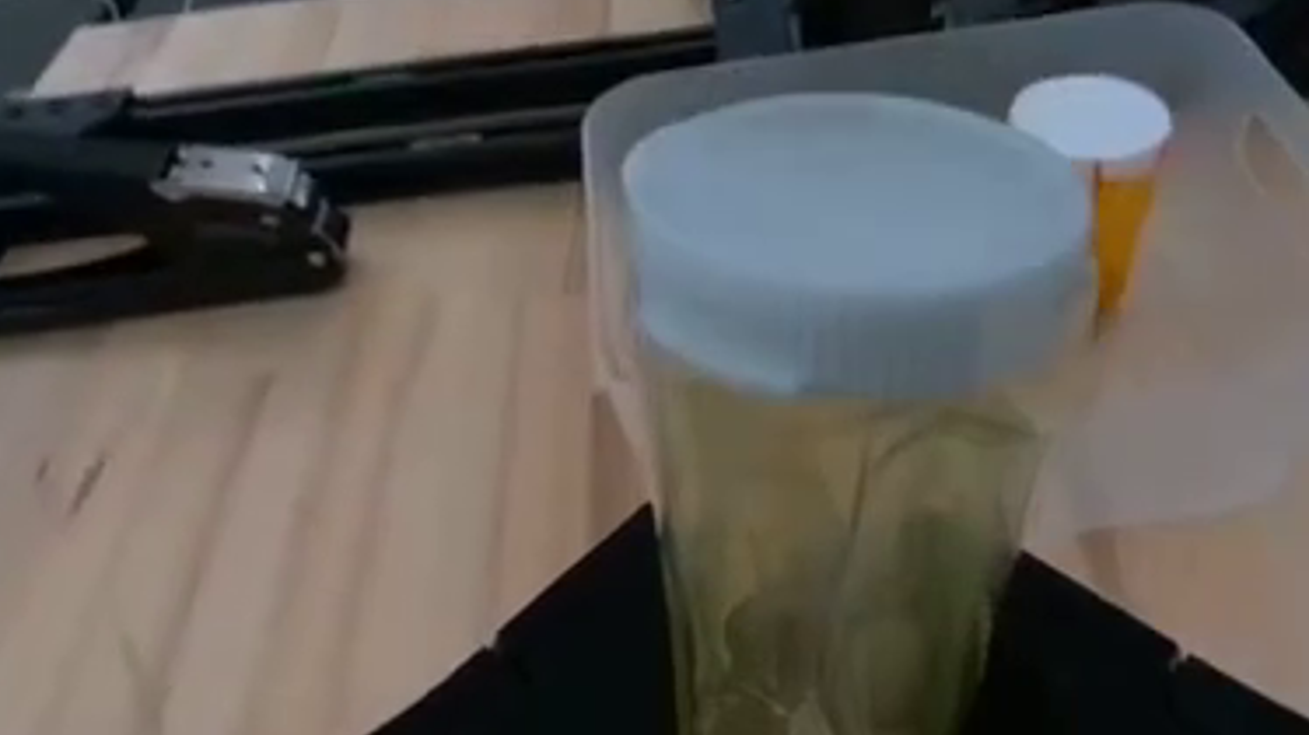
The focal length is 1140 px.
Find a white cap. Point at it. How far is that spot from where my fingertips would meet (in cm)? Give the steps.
Where the fingertips would meet: pixel (820, 573), depth ≈ 11.0 cm
White cap: pixel (859, 225), depth ≈ 6.4 cm
Forward = object depth − fingertip depth = 6.4 − 11.0 = -4.6 cm
Right of the fingertips ≈ -0.2 cm
Down from the fingertips ≈ -2.7 cm
Straight-line distance = √(forward² + right² + down²) = √((-4.6)² + (-0.2)² + (-2.7)²) = 5.3 cm
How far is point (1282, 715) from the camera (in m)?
0.067
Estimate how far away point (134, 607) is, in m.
0.324
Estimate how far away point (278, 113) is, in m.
0.472
